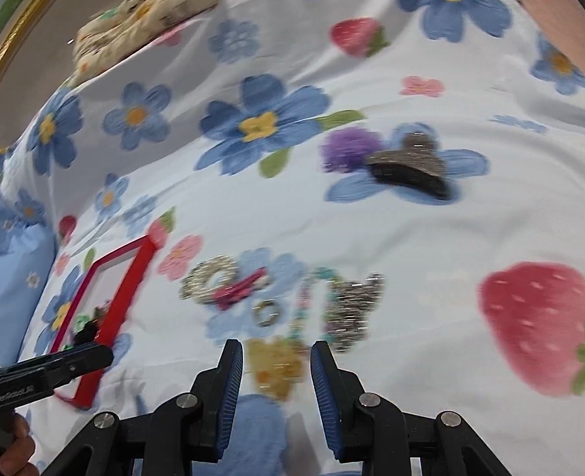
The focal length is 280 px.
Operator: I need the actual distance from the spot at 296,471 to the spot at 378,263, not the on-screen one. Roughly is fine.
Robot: 16 cm
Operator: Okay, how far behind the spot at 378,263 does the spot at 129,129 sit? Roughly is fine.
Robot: 33 cm
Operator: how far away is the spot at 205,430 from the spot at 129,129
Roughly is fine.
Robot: 68 cm
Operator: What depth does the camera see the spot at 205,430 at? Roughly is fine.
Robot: 6 cm
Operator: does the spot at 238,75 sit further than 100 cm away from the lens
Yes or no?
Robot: No
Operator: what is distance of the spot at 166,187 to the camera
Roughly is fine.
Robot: 54 cm
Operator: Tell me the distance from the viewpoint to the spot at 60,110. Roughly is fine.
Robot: 48 cm
